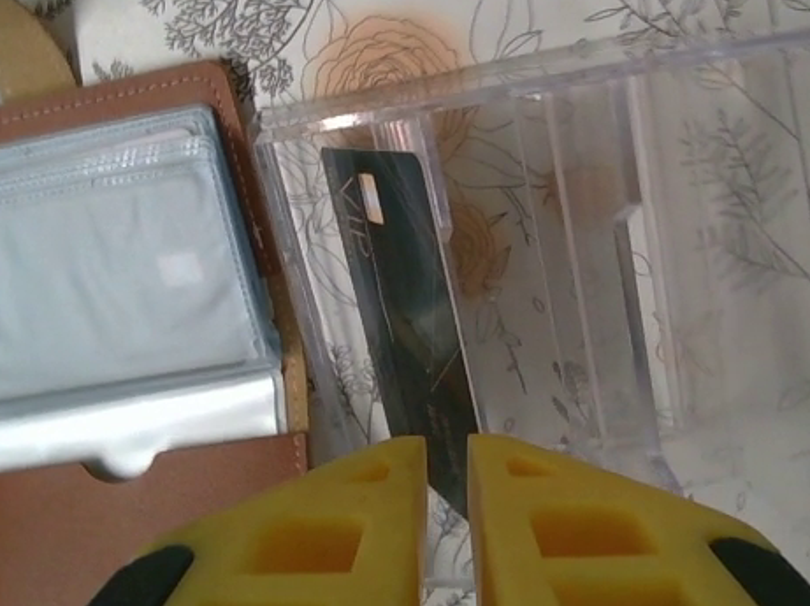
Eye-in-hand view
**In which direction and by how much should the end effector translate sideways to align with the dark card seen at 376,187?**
Left: 1.3 cm.

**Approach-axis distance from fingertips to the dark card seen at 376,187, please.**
Approximately 5.8 cm.

